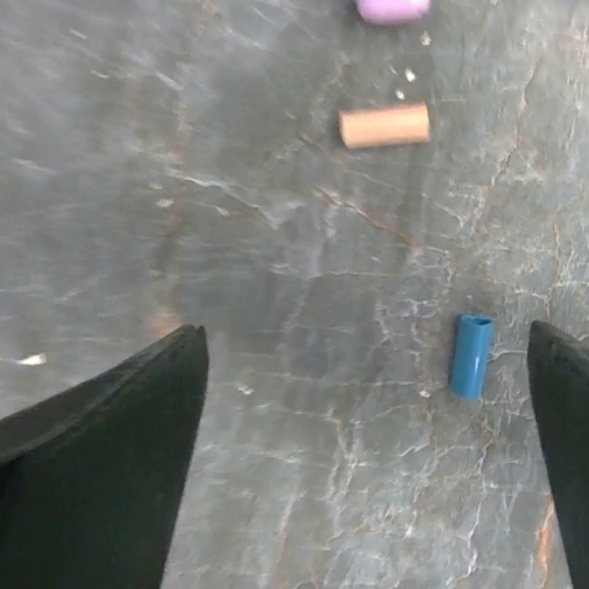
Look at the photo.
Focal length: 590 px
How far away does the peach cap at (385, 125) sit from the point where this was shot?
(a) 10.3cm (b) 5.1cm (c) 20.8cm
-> c
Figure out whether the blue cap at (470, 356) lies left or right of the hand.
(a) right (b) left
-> a
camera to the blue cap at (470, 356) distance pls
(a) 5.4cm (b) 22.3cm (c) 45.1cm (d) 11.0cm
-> b
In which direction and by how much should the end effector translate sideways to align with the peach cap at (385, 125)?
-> 0.7cm to the right.
